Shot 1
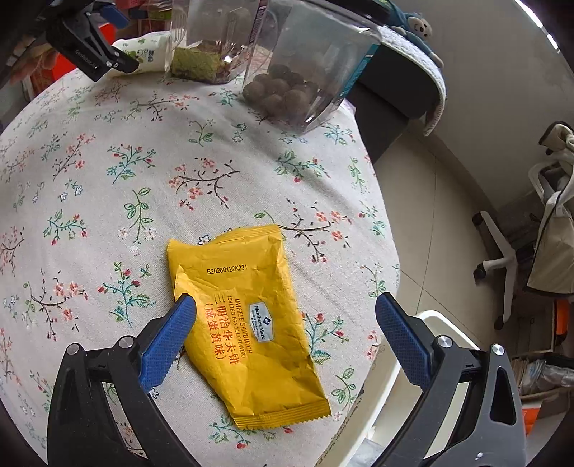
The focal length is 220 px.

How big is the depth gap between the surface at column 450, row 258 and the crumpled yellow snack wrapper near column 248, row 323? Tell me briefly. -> By about 51.2 cm.
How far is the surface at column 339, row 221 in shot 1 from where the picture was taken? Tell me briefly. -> Depth: 18.7 cm.
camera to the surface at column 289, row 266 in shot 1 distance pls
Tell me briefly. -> About 15.4 cm.
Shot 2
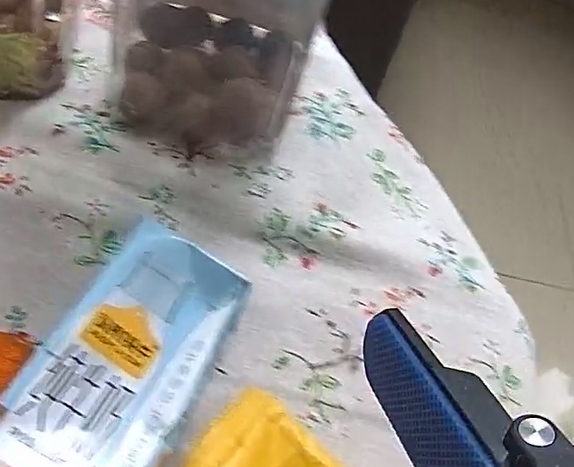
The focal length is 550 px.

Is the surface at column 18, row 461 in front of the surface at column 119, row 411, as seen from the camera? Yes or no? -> yes
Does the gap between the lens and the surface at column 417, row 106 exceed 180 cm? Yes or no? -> no
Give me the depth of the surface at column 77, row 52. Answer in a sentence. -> It's about 29.1 cm away.
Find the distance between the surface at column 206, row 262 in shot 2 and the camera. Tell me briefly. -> Roughly 20.7 cm.
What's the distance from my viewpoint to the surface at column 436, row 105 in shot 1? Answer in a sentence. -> It's roughly 30.4 cm from the lens.
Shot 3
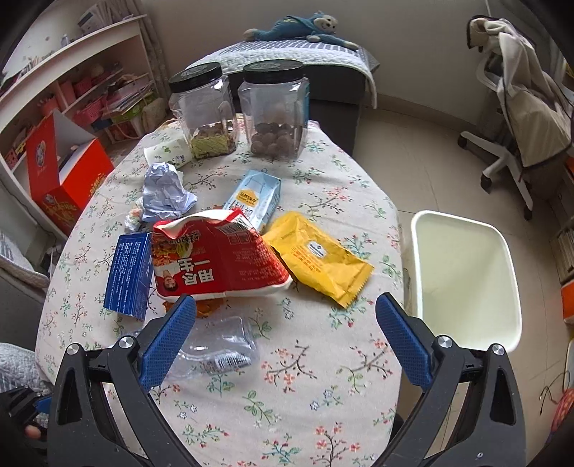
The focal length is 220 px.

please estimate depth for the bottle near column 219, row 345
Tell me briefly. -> Estimated at 18.1 cm.
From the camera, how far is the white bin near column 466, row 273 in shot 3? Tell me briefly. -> Looks like 34.6 cm.
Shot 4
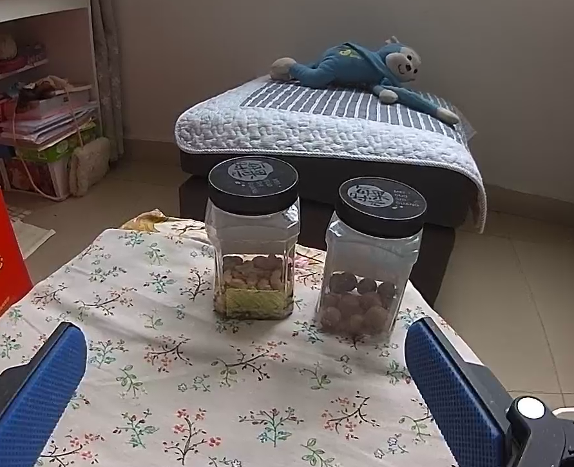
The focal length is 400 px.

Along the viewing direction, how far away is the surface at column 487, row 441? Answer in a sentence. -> Its depth is about 6.8 cm.
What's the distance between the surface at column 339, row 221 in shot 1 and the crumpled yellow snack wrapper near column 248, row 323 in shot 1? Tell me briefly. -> 11.3 cm
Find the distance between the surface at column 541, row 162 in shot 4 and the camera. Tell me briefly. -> 114.5 cm.
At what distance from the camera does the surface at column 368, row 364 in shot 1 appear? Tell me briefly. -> Around 14.3 cm.
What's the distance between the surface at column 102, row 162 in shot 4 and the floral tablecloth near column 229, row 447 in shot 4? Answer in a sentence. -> It's about 122.1 cm.
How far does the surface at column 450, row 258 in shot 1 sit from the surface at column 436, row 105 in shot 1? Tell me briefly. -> Roughly 55.8 cm.
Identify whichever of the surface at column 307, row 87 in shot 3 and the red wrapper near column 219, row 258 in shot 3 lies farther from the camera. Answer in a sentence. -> The surface at column 307, row 87 in shot 3 is more distant.
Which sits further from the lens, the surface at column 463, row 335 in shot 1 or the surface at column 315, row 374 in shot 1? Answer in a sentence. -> That's the surface at column 463, row 335 in shot 1.
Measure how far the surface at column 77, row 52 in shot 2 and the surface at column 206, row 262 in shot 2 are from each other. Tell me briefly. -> roughly 16.9 cm
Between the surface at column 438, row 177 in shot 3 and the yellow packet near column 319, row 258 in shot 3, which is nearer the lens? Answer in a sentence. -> That would be the yellow packet near column 319, row 258 in shot 3.
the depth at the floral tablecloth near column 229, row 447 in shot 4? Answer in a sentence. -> The depth is 31.8 cm.
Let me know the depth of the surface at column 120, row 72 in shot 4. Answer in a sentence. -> It's 128.8 cm away.
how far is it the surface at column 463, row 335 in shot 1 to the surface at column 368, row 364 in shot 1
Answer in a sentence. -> They're about 15.7 cm apart.
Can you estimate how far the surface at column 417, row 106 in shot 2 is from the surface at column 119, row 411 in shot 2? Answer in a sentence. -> They're about 66.7 cm apart.
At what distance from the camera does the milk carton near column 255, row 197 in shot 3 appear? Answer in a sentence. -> Its depth is about 28.7 cm.
